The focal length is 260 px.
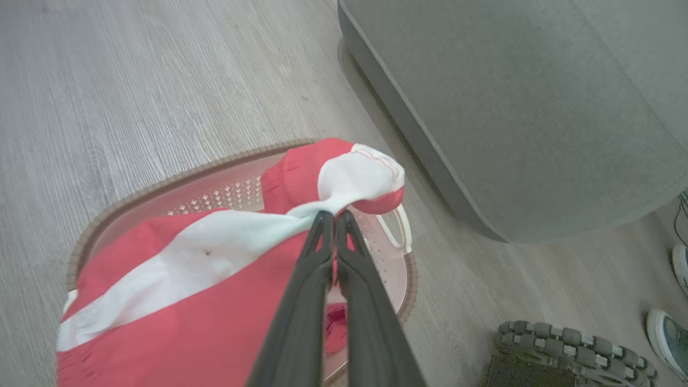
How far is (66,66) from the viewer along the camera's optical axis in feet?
1.229

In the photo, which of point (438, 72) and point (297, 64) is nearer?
point (438, 72)

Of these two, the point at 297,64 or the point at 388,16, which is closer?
the point at 388,16

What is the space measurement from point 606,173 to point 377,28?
0.356 m

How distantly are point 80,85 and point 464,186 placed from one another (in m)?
0.597

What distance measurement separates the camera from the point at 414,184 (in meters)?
0.525

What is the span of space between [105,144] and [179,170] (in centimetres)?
10.5

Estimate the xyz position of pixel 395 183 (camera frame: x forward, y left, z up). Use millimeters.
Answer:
(128, -26, 1)

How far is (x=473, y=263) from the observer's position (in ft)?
1.685

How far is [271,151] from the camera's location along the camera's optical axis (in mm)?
280

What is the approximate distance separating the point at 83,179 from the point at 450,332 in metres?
0.607

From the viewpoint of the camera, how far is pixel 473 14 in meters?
0.299

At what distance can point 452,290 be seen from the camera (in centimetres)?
47.7

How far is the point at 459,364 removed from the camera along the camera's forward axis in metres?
0.436

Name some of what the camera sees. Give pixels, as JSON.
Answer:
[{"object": "basket", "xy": [160, 186]}]

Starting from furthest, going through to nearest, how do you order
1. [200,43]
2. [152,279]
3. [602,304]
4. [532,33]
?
[602,304] > [200,43] > [532,33] > [152,279]

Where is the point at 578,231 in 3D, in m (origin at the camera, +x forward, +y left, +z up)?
(0.335, -0.312, -0.063)

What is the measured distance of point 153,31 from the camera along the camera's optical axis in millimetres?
441
